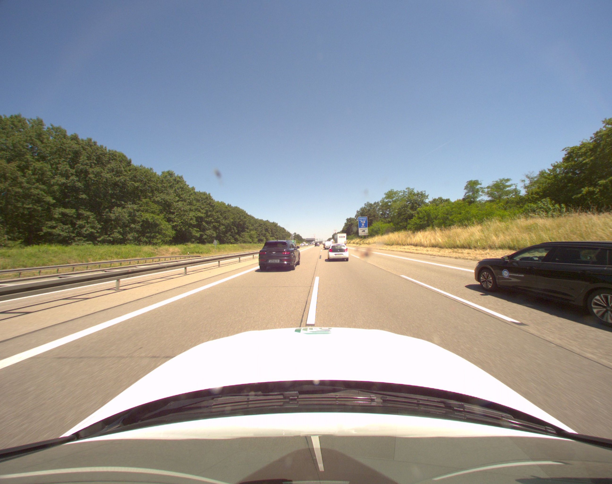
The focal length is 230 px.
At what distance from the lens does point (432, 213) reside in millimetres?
36261

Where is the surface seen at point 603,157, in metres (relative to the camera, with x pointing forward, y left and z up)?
(17.20, -21.99, 6.13)

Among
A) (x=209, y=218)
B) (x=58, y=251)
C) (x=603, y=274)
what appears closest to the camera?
(x=603, y=274)

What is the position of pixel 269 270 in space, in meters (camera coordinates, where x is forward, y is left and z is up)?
(12.68, 2.25, -1.64)

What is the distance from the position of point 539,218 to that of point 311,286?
19.6m

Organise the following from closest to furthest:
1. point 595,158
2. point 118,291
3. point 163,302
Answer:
1. point 163,302
2. point 118,291
3. point 595,158

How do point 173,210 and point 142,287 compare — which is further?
point 173,210

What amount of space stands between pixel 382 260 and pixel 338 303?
12.8 meters

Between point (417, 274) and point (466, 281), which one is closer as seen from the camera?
point (466, 281)

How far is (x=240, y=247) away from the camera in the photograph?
79.5m

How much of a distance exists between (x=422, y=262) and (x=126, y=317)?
15149 mm

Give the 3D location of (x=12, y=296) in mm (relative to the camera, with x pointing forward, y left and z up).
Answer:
(5016, 6523, -1193)

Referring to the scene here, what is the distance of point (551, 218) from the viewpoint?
15.5 metres

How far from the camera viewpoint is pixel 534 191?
22237 millimetres

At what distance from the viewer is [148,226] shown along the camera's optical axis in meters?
48.7

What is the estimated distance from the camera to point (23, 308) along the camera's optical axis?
19.8ft

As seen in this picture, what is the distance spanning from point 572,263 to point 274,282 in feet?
26.2

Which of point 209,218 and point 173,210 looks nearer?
point 173,210

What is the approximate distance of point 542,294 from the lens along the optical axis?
506 cm

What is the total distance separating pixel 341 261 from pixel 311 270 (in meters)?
5.73

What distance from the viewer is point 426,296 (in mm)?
6132

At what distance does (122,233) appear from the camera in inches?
1695

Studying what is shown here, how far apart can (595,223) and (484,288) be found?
11.4 metres
